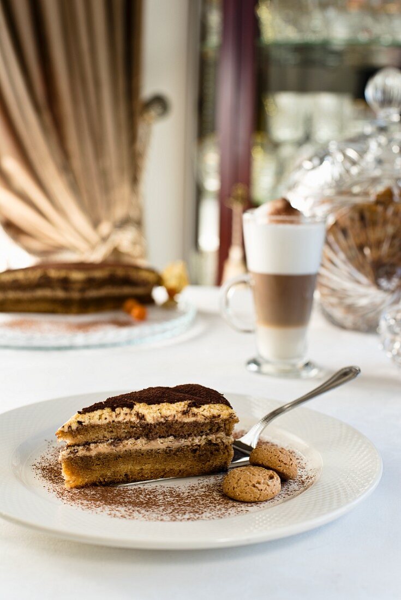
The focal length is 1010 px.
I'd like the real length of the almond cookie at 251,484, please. 3 centimeters
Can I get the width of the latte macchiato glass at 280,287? 8 centimeters
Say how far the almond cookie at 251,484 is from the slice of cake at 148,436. 8 centimeters
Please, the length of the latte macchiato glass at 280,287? 15 centimeters
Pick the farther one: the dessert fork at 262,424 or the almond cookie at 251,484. The dessert fork
